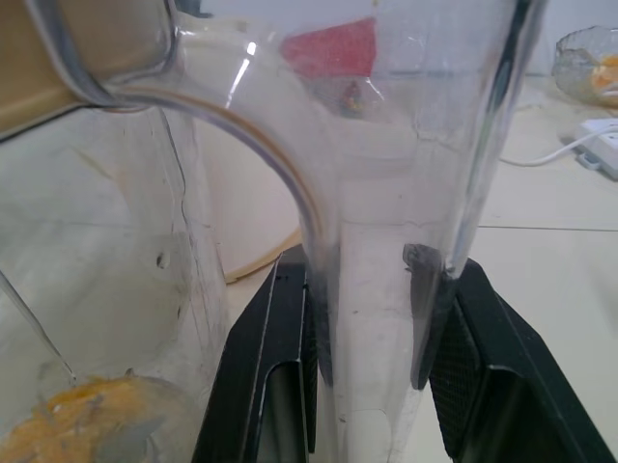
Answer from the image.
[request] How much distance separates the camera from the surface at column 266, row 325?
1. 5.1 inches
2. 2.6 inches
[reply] 2. 2.6 inches
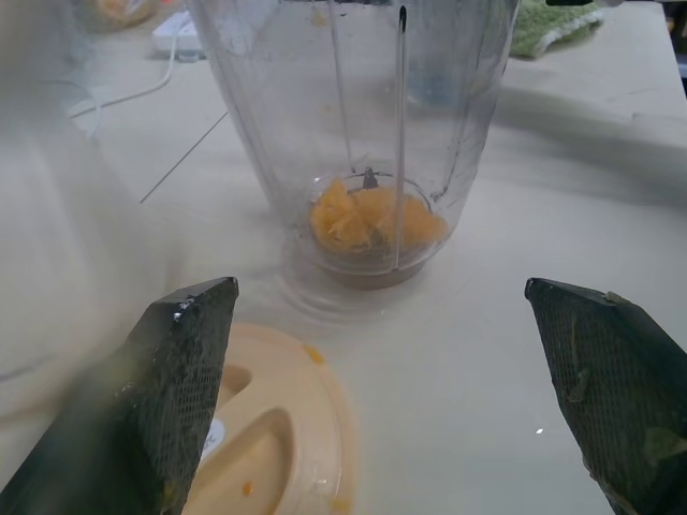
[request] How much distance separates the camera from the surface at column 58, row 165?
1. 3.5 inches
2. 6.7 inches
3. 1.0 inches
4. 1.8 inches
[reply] 2. 6.7 inches
